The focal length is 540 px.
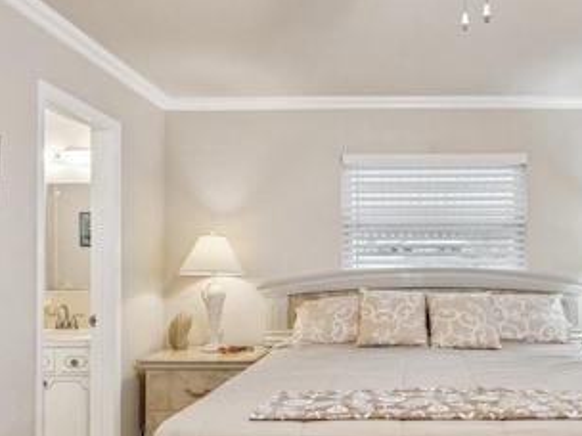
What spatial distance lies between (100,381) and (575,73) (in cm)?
342

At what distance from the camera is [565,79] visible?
3.27 m

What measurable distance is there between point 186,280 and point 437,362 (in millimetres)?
2124

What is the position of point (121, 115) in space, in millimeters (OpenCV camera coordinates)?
(-973, -592, 3596)

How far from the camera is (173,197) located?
4137 millimetres

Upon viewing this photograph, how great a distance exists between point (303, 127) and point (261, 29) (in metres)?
1.15

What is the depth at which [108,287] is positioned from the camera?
3413 mm

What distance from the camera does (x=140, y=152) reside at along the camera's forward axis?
151 inches

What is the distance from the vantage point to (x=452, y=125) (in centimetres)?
380

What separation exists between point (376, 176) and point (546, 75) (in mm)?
1316

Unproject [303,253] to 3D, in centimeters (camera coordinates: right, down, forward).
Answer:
(11, 26, 390)

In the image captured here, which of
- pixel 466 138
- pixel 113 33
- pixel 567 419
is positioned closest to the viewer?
pixel 567 419

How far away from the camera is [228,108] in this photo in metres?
4.09

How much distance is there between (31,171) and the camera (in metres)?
2.77

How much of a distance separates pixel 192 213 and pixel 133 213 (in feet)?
1.66

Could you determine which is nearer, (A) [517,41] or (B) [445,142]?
(A) [517,41]

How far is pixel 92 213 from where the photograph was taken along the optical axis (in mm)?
3481

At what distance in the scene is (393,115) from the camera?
152 inches

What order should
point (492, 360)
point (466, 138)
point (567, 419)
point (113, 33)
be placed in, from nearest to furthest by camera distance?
point (567, 419), point (492, 360), point (113, 33), point (466, 138)

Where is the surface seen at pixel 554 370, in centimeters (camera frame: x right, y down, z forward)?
(119, 69, 222)

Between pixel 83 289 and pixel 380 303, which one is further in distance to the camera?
pixel 83 289

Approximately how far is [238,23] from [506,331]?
89.1 inches

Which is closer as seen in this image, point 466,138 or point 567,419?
point 567,419
